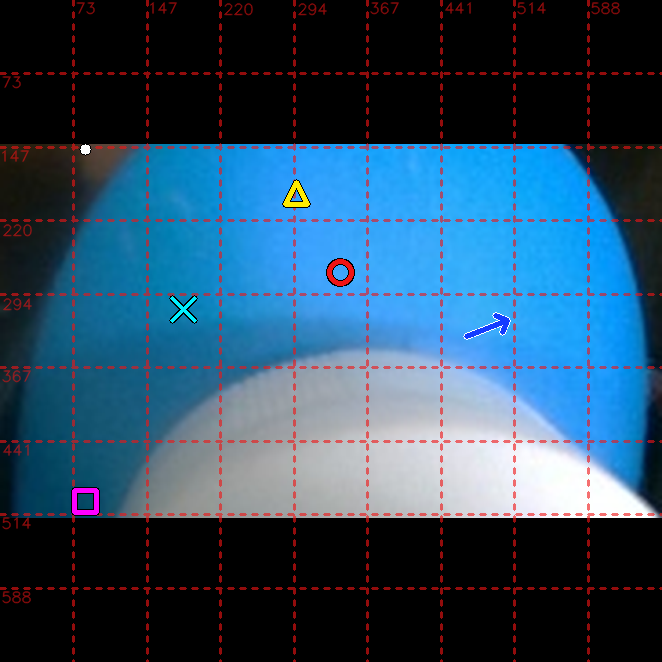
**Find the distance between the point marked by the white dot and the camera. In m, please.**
The depth is 0.211 meters.

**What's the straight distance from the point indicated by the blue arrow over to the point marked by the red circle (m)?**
approx 0.016 meters

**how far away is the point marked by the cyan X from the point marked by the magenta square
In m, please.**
They're about 0.021 meters apart.

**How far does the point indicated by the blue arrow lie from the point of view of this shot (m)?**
The point indicated by the blue arrow sits about 0.073 meters away.

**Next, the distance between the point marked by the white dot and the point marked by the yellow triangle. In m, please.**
Around 0.162 meters.

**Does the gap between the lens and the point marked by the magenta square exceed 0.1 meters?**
no

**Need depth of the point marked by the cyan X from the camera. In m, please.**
I'd estimate 0.068 meters.

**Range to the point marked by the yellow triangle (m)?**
The depth is 0.068 meters.

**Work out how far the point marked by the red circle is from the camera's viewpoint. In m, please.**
Somewhere near 0.069 meters.

